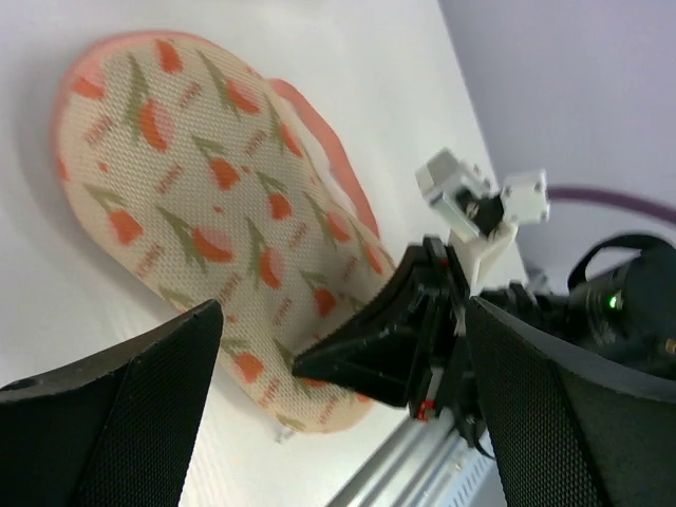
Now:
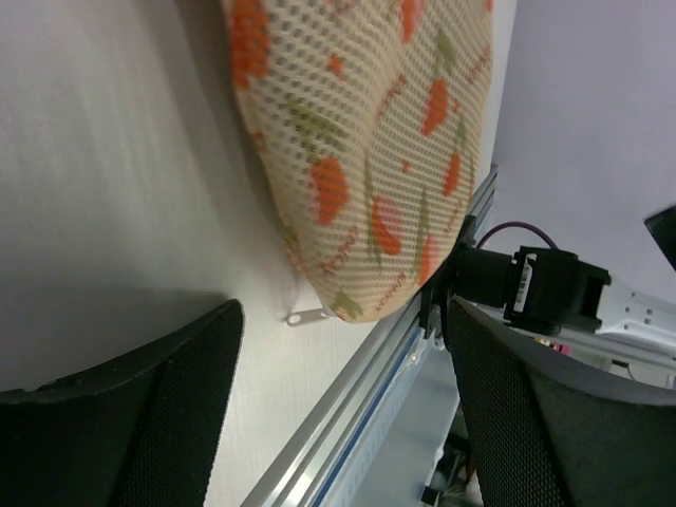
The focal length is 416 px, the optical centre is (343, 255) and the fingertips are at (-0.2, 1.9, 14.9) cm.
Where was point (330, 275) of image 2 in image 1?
[266, 406]
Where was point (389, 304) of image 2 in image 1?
[334, 419]
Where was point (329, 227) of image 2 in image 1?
[254, 383]
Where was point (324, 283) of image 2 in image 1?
[267, 411]
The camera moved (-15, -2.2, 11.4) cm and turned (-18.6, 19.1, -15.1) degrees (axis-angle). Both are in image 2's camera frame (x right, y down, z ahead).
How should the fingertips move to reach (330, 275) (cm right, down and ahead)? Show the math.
In image 1: (266, 406)
Lens distortion: small
With the camera's turn undone = (266, 406) rotated by (18.6, -19.1, 15.1) degrees = (93, 229)
Shift in x = 93 - 330 = -237 px
Pixels from centre = 93 - 343 = -250 px
Depth = (focal length * move right - pixels from centre * move ahead) / shift = (416 * (-15) - (-250) * 11.4) / (-237) = (-6240 - (-2850)) / (-237) = -3390 / (-237) = 14.3 cm
Right of the camera = (x - centre x) * depth / focal length = (330 - 343) * 14.3 / 416 = -0.4 cm
Down from the camera = (y - centre y) * depth / focal length = (275 - 255) * 14.3 / 416 = 0.7 cm
From the fingertips = (right, down, depth) - fingertips = (-0.4, 0.7, 14.3) - (-0.2, 1.9, 14.9) = (-0.2, -1.2, -0.6) cm
Would the fingertips close on that exact spot? maybe
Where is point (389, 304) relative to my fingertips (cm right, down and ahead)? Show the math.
In image 1: (334, 419)
Lens distortion: small
With the camera's turn undone = (334, 419) rotated by (18.6, -19.1, 15.1) degrees = (169, 257)
Shift in x = 169 - 389 = -220 px
Pixels from centre = 169 - 343 = -174 px
Depth = (focal length * move right - pixels from centre * move ahead) / shift = (416 * (-15) - (-174) * 11.4) / (-220) = (-6240 - (-1983.6)) / (-220) = -4256.4 / (-220) = 19.3 cm
Right of the camera = (x - centre x) * depth / focal length = (389 - 343) * 19.3 / 416 = 2.1 cm
Down from the camera = (y - centre y) * depth / focal length = (304 - 255) * 19.3 / 416 = 2.3 cm
From the fingertips = (right, down, depth) - fingertips = (2.1, 2.3, 19.3) - (-0.2, 1.9, 14.9) = (2.3, 0.4, 4.4) cm
Would the fingertips close on that exact spot? no
